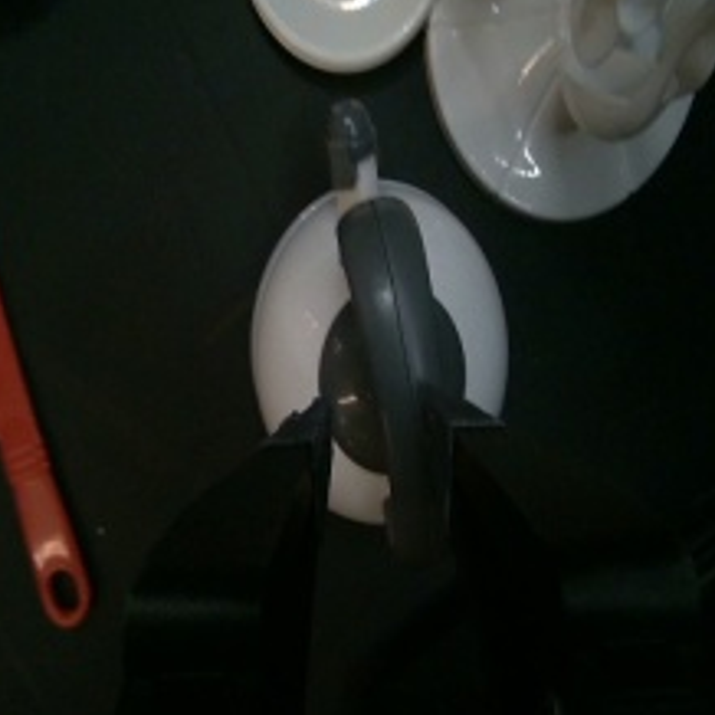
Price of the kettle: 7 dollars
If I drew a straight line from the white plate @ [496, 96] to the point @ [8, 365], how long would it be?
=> 9.5 inches
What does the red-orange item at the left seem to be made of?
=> It seems to be made of plastic.
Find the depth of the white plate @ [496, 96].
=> 8.7 inches
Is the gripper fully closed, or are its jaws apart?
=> Its jaws are apart, around the handle
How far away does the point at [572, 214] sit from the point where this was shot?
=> 8.9 inches
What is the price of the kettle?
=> The price of the kettle is 7 dollars.
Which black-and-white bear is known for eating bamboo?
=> The giant panda is known for eating bamboo.
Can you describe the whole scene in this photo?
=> A dark gripper is positioned around the grey handle of a white, kettle-like object on a dark surface. Two shiny white dishes or bases are partly visible at the top, one with a pale shape on it. A red-orange handle with a hole in its end lies at the left.
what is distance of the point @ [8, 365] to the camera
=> 9.4 inches
